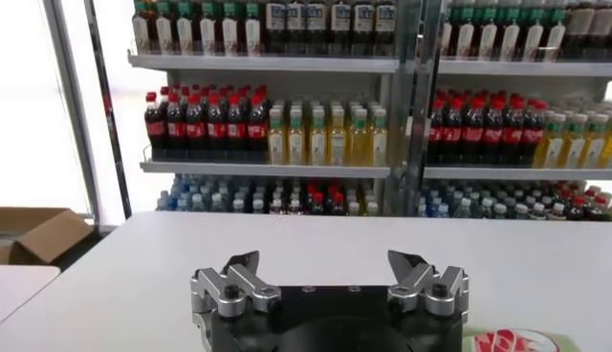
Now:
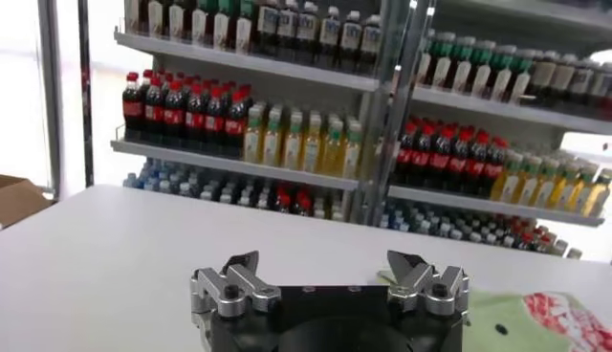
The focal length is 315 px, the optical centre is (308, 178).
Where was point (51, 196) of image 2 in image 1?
[92, 221]
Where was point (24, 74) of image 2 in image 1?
[50, 109]
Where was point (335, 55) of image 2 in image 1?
[349, 40]
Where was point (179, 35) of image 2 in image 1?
[190, 48]
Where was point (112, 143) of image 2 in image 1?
[141, 164]
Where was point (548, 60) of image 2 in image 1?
[585, 6]
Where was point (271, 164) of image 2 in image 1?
[298, 162]
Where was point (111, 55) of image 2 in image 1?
[128, 78]
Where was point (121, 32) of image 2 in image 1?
[134, 54]
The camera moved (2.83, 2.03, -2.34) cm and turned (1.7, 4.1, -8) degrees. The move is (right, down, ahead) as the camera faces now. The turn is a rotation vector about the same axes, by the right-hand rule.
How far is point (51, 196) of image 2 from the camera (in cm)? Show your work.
Match in image 1: (92, 221)
Lens distortion: small
Without the rotation = (92, 221) rotated by (-1.7, -4.1, 8) degrees = (51, 199)
Shift in y = 199 - 196 = 3 px, too small to triangulate
Estimated depth ≈ 185.5 cm
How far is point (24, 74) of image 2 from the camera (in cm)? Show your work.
Match in image 1: (50, 109)
Lens distortion: small
Without the rotation = (50, 109) rotated by (-1.7, -4.1, 8) degrees = (25, 76)
Shift in y = 76 - 74 = 2 px, too small to triangulate
Estimated depth ≈ 165.8 cm
